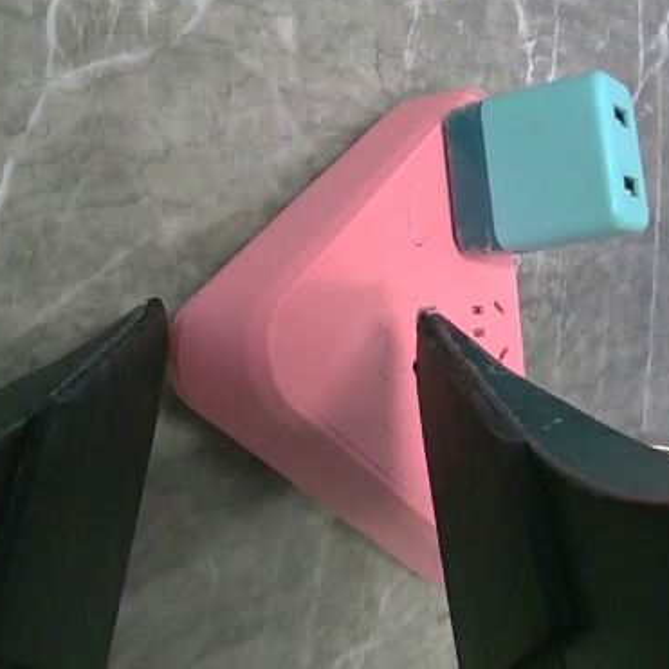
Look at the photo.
<question>With only rightward moves allowed in the camera's view, which of the pink socket block @ 294,352 or the teal plug should be moved to close the gap between them?</question>
<answer>the pink socket block</answer>
<question>Reading the image from its left edge, does the teal plug come later than the pink socket block @ 294,352?</question>
<answer>yes</answer>
<question>If each object's y is its pixel distance from the top edge of the image, which is nearer zero, the pink socket block @ 294,352 or the teal plug?</question>
<answer>the teal plug</answer>
